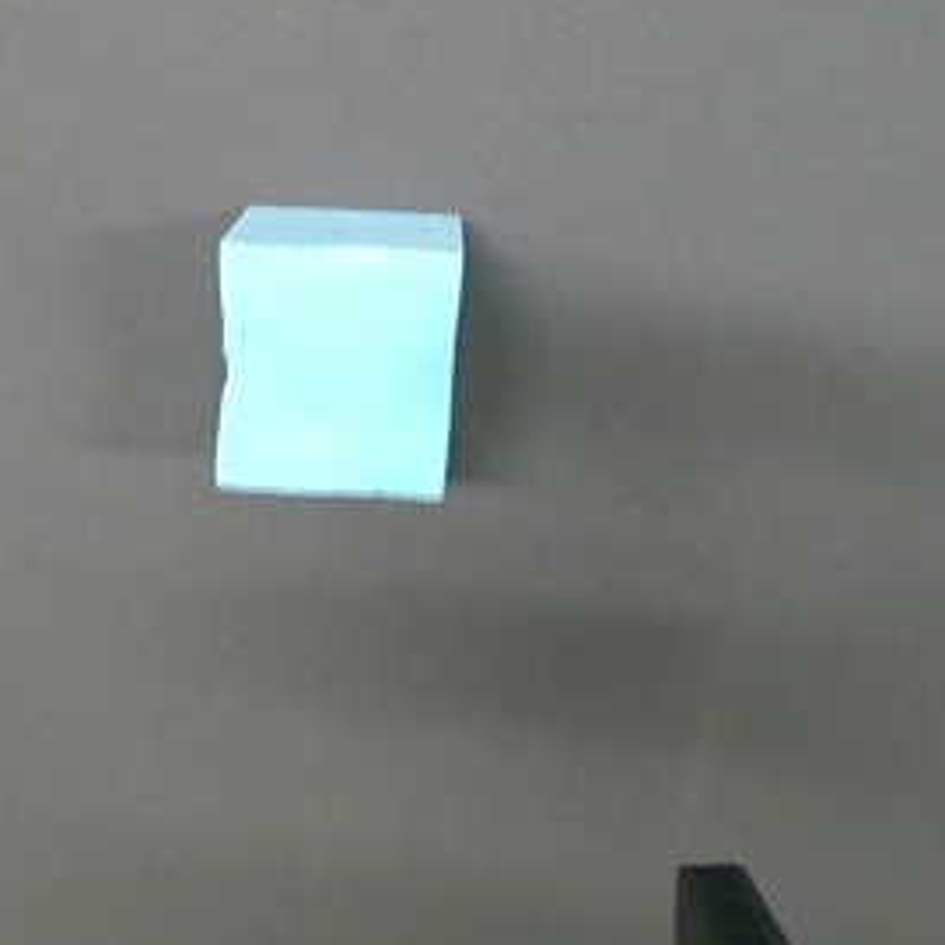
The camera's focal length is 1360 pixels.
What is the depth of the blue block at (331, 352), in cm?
31.2
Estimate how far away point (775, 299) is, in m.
0.366
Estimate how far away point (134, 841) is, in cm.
43.2
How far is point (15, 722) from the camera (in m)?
0.420
